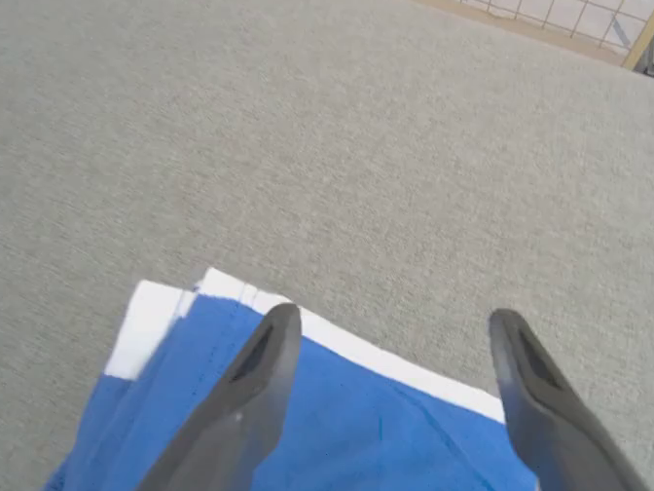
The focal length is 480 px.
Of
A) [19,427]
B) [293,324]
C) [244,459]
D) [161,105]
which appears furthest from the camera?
[161,105]

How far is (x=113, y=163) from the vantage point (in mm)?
268

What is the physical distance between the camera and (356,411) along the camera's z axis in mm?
168

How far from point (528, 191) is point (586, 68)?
12.9 centimetres

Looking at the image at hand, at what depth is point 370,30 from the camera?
0.33 m

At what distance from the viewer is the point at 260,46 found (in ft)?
1.04

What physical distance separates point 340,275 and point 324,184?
0.177 feet

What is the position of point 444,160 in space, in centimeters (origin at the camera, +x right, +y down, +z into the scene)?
(6.6, -4.7, 26.5)

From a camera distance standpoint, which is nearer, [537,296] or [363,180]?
[537,296]

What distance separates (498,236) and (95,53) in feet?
0.87

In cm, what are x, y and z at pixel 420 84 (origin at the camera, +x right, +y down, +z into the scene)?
(5.9, -9.9, 30.0)

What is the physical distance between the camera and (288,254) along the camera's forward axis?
23.7 centimetres

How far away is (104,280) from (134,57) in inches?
5.96

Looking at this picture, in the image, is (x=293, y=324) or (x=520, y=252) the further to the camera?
(x=520, y=252)

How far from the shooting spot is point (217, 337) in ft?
0.54

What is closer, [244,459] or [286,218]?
[244,459]

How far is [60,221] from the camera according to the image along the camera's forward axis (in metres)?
0.25

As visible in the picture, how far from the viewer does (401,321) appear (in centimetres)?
21.8

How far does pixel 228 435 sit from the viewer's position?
72mm

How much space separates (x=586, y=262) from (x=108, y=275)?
0.761 feet

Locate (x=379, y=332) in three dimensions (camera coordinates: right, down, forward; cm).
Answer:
(2.4, 4.0, 21.5)

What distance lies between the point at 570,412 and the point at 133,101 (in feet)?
0.94

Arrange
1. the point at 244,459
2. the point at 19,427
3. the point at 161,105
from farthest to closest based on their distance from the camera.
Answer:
the point at 161,105 → the point at 19,427 → the point at 244,459
